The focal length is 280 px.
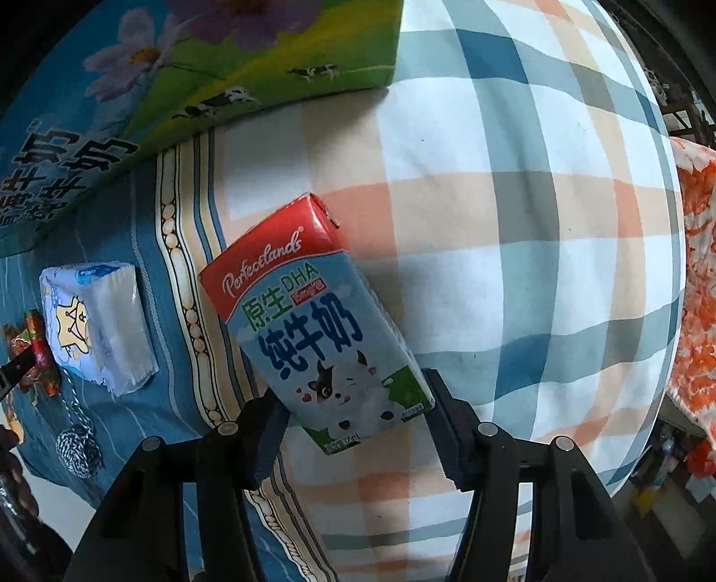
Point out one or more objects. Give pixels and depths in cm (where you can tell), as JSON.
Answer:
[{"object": "plaid cloth", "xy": [514, 201], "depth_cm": 9.6}, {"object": "orange patterned fabric", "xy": [698, 291]}, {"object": "milk carton", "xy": [308, 318], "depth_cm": 8.0}]

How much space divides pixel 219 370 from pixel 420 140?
13.7cm

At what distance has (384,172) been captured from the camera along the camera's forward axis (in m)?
0.098

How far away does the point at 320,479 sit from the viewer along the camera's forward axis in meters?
0.131

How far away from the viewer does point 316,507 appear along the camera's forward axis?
13.8 cm

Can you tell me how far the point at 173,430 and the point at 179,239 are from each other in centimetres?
11.5

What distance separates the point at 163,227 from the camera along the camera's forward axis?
0.105m

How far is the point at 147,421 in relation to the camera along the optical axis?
0.429 feet

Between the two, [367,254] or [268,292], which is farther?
[367,254]

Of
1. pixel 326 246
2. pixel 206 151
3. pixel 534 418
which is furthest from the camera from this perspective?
pixel 534 418

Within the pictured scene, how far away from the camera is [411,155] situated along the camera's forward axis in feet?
0.313

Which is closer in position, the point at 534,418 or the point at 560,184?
the point at 560,184

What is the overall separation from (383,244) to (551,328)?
90 mm

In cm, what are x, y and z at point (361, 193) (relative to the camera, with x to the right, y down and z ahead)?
(0.2, -4.3, 10.0)

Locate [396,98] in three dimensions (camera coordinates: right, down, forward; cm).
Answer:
(1.7, -8.5, 8.9)

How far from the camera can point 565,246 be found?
96 mm

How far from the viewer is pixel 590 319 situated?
10.2 centimetres

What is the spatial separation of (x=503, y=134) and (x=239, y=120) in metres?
0.116
